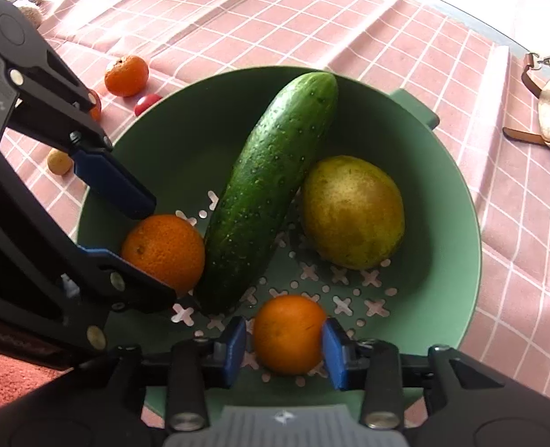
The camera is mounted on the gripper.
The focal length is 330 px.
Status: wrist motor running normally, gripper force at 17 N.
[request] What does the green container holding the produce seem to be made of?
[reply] It seems to be made of plastic.
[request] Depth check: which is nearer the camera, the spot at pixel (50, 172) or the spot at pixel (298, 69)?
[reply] The spot at pixel (298, 69)
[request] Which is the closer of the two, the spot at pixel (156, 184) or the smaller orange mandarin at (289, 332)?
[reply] The smaller orange mandarin at (289, 332)
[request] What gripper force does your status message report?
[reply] The reported gripper force is 17 N.
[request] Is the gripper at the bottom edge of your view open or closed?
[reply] The gripper is open, with its fingers apart.
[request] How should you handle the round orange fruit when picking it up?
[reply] Grip gently to avoid bruising
